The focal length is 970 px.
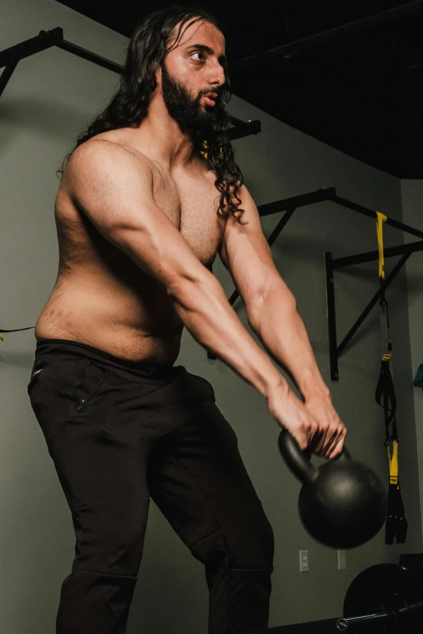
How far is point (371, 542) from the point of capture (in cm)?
471

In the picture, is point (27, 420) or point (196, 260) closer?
point (196, 260)

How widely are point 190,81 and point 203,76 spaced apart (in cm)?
3

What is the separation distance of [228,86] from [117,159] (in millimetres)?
369

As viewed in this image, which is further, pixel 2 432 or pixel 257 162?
pixel 257 162

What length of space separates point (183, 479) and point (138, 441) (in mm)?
149

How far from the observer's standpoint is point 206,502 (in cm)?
179

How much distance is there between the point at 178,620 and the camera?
3.60m

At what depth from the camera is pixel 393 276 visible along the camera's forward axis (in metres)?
4.86

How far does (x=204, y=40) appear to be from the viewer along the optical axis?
192cm

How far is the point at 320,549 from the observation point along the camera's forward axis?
14.6ft

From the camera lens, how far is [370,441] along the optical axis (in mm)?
4953

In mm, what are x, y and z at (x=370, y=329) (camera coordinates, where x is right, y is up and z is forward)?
(829, -68, 5087)

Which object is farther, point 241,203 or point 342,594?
point 342,594

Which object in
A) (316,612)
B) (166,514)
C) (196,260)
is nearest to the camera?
(196,260)

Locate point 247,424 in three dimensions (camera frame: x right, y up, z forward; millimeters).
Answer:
(156, -469, 4199)

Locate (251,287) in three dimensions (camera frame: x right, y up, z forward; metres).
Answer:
(0.07, 0.05, 1.84)

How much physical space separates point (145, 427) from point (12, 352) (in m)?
1.60

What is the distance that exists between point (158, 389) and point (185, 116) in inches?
21.0

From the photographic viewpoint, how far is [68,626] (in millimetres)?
1551

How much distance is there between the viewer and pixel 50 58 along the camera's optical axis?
3.62m

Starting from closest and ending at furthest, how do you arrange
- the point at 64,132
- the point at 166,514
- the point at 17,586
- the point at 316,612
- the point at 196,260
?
the point at 196,260 < the point at 166,514 < the point at 17,586 < the point at 64,132 < the point at 316,612

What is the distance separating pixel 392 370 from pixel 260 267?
137 inches
